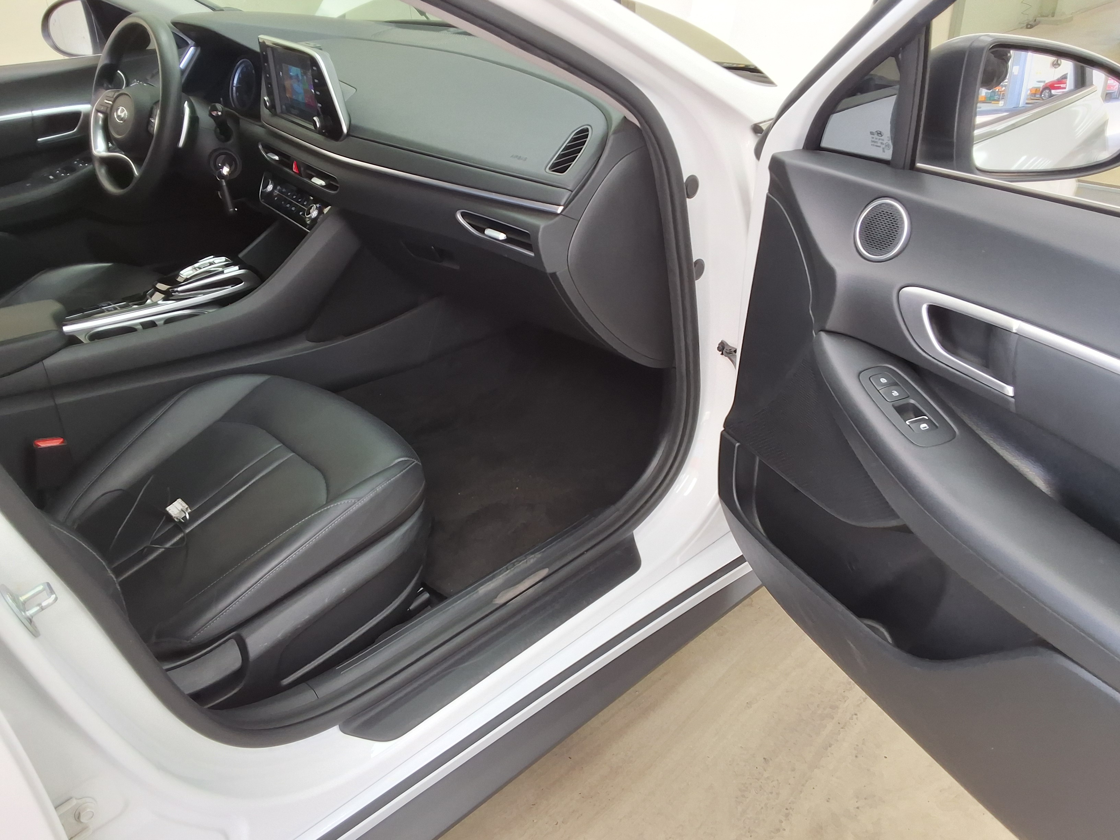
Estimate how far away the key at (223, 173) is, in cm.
190.5
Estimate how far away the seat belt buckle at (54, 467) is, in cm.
147.0
